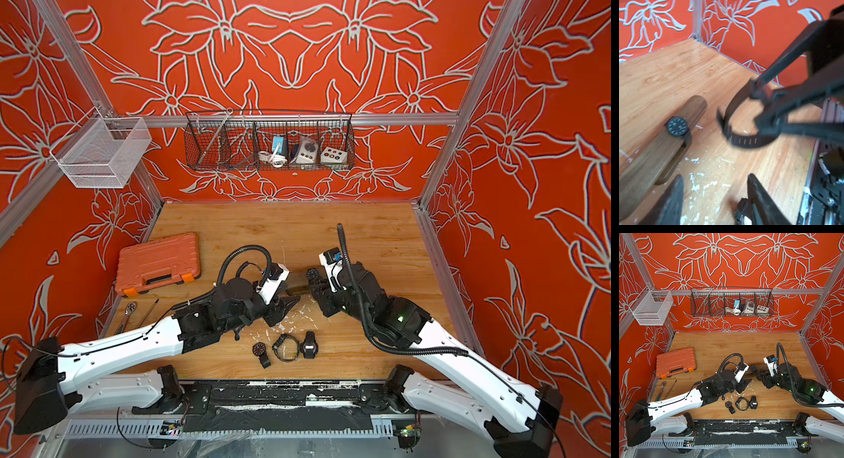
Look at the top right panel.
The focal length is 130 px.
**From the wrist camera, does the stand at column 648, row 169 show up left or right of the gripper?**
left

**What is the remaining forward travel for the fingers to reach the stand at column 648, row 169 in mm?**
97

